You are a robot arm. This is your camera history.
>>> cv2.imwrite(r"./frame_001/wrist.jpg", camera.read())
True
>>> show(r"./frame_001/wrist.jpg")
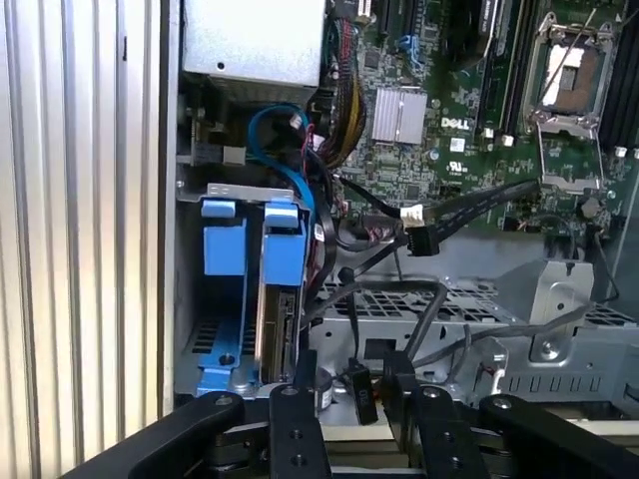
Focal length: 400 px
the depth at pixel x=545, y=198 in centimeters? Approximately 37.5 centimeters.
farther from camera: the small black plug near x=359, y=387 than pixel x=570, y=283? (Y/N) N.
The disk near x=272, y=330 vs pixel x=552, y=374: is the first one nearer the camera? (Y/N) Y.
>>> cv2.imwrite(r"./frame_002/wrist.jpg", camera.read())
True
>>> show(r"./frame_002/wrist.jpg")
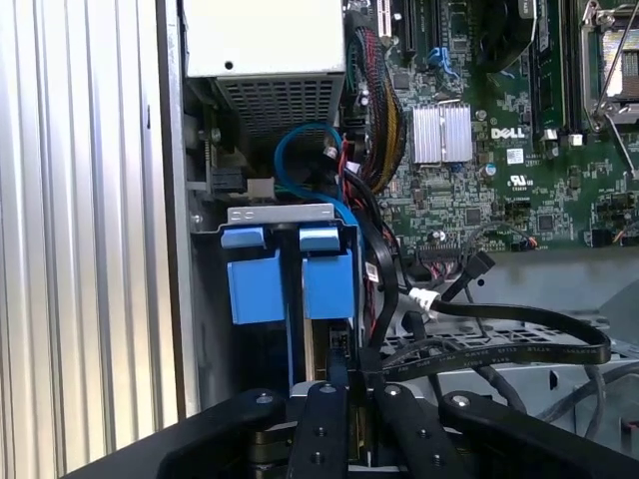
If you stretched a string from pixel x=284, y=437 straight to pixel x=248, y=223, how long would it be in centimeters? Approximately 8.6 centimeters.
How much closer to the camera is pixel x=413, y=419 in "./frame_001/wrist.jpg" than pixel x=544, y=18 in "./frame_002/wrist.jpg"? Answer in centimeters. 17.6 centimeters.
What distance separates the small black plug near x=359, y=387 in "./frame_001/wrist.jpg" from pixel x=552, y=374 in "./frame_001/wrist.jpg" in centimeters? Approximately 23.9 centimeters.
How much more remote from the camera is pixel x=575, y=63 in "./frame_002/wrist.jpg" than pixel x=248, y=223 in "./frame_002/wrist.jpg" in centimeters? Approximately 13.5 centimeters.
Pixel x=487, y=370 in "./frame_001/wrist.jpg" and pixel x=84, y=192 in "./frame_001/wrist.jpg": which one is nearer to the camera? Pixel x=487, y=370 in "./frame_001/wrist.jpg".
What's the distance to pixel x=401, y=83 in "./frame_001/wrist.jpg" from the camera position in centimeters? Approximately 33.0 centimeters.
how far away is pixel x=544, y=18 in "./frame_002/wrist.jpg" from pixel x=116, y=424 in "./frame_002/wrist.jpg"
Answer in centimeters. Approximately 44.6 centimeters.
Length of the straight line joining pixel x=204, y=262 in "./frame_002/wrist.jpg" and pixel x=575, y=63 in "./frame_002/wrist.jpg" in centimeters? Approximately 31.3 centimeters.
